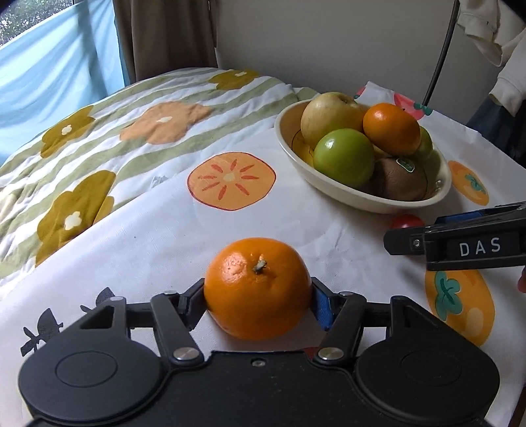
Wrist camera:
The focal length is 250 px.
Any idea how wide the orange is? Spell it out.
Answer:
Five centimetres.
